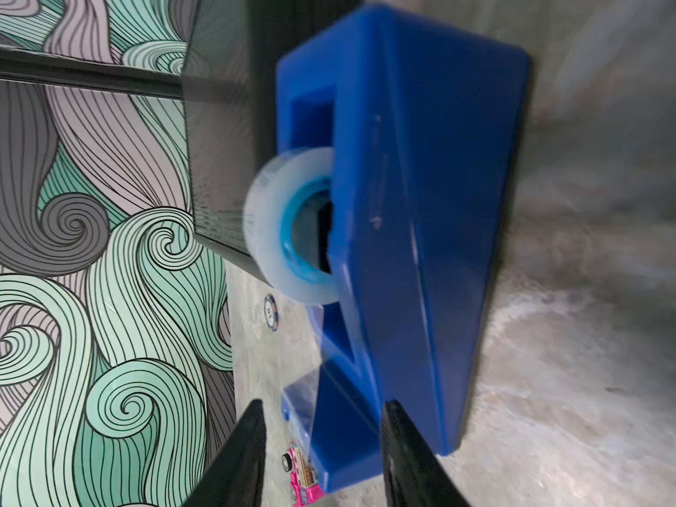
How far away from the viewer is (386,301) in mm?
92

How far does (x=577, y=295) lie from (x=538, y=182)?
0.04 metres

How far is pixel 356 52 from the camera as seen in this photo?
0.07 metres

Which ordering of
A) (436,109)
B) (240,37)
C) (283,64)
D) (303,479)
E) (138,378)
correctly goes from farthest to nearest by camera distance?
(138,378), (303,479), (240,37), (283,64), (436,109)

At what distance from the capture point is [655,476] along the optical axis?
0.293ft

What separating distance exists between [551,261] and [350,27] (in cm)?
9.1

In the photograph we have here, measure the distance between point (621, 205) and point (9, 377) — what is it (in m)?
0.74

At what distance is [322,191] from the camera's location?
3.62 inches

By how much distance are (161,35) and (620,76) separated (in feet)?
1.69

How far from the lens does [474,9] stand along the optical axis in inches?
4.52

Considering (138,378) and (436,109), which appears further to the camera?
(138,378)

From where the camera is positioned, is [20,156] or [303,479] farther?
[20,156]

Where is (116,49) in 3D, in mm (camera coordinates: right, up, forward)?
(-340, 291, 427)

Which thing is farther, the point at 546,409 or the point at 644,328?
the point at 546,409

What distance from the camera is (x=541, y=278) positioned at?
0.11 metres

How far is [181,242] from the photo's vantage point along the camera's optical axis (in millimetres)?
575

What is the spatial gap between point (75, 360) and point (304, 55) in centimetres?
65.4

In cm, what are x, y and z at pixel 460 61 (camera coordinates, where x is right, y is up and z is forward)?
(3.3, 4.8, 8.2)

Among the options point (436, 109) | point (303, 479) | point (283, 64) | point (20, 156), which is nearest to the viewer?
point (436, 109)

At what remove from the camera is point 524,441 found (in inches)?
4.62

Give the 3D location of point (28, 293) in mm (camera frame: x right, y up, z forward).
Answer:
(-507, -62, 454)

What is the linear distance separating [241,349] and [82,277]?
0.30m

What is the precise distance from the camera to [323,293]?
0.325ft
